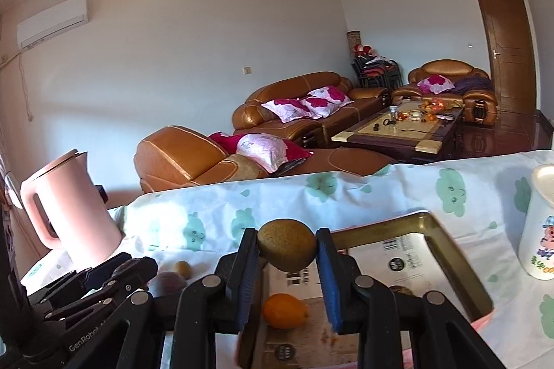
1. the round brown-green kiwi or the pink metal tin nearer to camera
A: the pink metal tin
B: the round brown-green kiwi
B
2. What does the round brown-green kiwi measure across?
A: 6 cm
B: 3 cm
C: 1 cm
B
